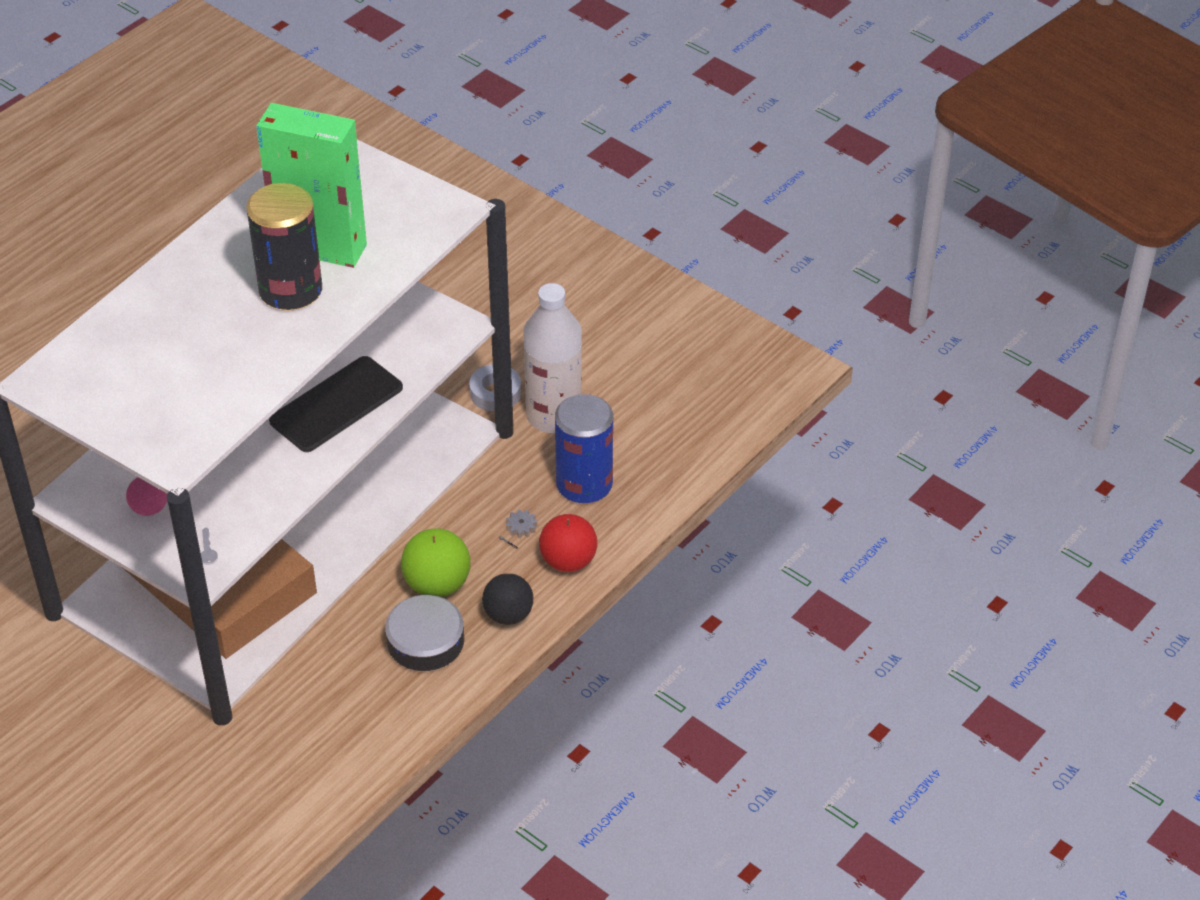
Please tell me the depth of the can at (584,448) as seen from the camera. Give it in m. Round it.
Answer:
2.6 m
How far is the gear at (521,523) from where the picture was taken? Give it in m. Round it.
Answer:
2.6 m
From the camera, how far is the key at (208,551)? Give it in m. Round it.
Answer:
2.4 m
Which has the larger distance to the camera, the surface at (992,631) or the surface at (252,270)?
Answer:
the surface at (992,631)
Give me the depth of the box at (320,171). Give it in m. Round it.
Answer:
2.3 m
What depth does the camera see the surface at (162,450) at? Give it in m. Round it.
Answer:
2.2 m
